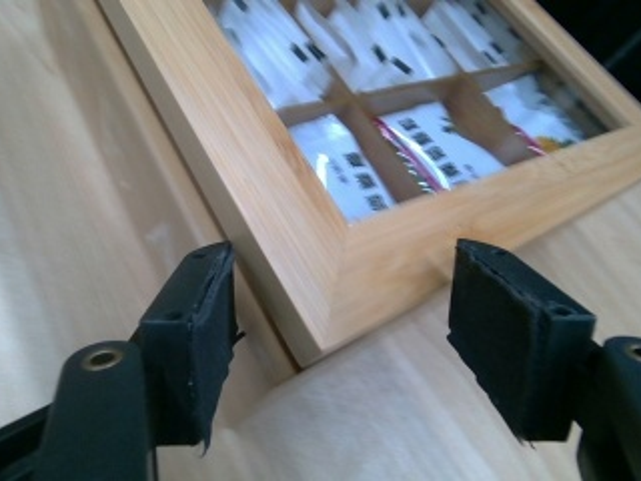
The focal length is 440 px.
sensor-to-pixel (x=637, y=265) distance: 30.2 centimeters.
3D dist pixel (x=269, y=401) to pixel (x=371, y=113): 12.4 centimeters.
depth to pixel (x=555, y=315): 7.0 centimeters.
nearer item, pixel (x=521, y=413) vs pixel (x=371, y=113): Pixel (x=521, y=413).
